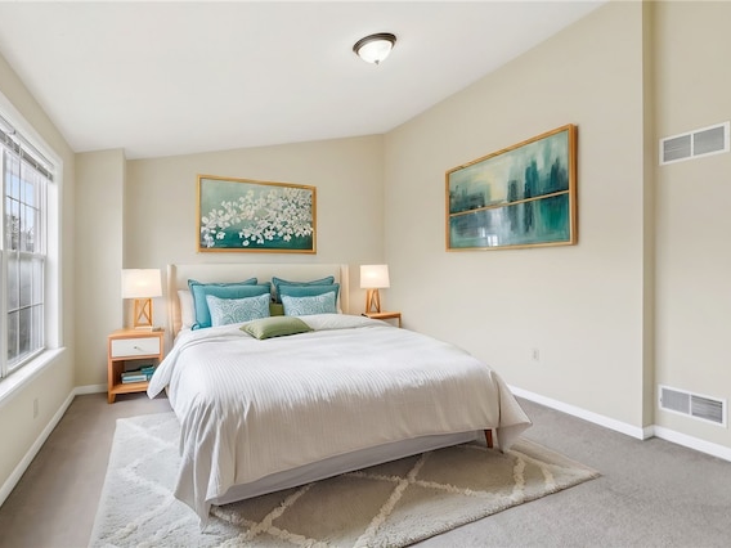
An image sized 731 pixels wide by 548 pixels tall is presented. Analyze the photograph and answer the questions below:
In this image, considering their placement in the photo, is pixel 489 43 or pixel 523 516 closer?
pixel 523 516

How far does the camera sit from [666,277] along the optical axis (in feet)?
8.81

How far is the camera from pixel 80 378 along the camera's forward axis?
3710 mm

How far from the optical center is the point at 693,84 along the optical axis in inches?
100

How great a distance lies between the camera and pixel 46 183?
3094 millimetres

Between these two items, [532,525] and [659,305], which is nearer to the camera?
[532,525]

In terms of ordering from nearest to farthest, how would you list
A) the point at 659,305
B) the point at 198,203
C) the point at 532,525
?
1. the point at 532,525
2. the point at 659,305
3. the point at 198,203

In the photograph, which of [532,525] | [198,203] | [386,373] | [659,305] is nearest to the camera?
[532,525]

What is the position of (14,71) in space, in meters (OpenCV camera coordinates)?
(-1.94, -1.12, 2.25)

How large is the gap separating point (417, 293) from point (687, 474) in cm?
295

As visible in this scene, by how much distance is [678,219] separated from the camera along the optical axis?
8.56 ft

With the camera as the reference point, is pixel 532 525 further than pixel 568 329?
No

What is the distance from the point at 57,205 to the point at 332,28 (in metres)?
2.46

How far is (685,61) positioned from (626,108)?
38cm

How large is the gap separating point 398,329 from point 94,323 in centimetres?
277

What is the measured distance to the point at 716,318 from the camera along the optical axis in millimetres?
2455

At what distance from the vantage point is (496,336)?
382 centimetres

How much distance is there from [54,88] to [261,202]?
2.25 m

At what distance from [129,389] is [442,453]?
9.07ft

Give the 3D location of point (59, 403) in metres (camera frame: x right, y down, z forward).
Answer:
(-2.35, 1.00, 3.14)

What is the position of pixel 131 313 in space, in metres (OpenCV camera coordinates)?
(-2.26, 0.38, 3.95)

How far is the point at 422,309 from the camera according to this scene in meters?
4.75

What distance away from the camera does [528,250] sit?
3.48 m
